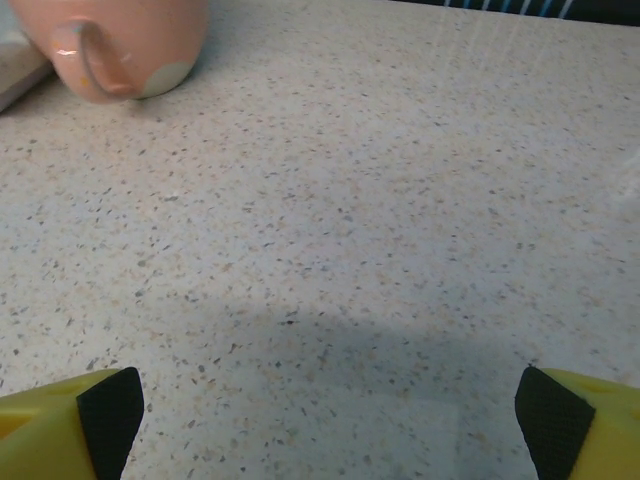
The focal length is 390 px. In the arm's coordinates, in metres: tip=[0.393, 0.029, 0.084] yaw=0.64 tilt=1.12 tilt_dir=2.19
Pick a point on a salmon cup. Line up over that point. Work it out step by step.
Salmon cup: at (131, 35)
Where the gripper would land: (318, 449)
Gap right in the picture ~ -0.109 m
Gap up in the picture ~ 0.198 m
Picture right, in the arm's axes = (cos(yaw), sin(yaw)) = (cos(0.64), sin(0.64)) = (0.802, 0.597)
Picture up, in the arm's axes = (-sin(yaw), cos(yaw)) = (-0.597, 0.802)
Move = gap right * picture right + gap up * picture up = -0.109 * (0.802, 0.597) + 0.198 * (-0.597, 0.802) = (-0.206, 0.094) m
Target = tip + move = (0.393, 0.029) + (-0.206, 0.094) = (0.187, 0.123) m
Length of the move = sqrt((-0.206)**2 + 0.094**2) = 0.226 m
Lined up to begin with (within 0.02 m)? 0.226 >= 0.02, so no
